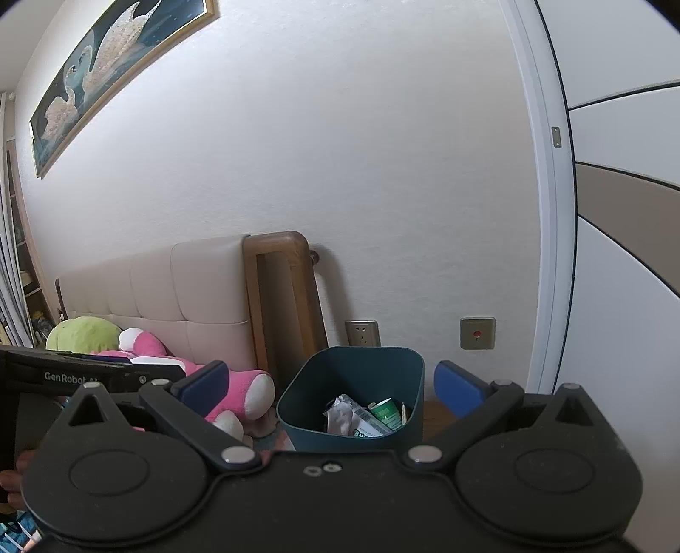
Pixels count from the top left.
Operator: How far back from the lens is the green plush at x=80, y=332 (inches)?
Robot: 36.5 in
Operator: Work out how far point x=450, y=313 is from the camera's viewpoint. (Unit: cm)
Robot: 65.5 cm
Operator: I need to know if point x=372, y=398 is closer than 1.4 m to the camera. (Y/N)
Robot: Y
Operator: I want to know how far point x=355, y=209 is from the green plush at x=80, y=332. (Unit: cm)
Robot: 108.2 cm
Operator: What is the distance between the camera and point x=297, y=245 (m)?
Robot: 0.663 m
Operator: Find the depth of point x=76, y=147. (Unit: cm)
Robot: 95.5 cm
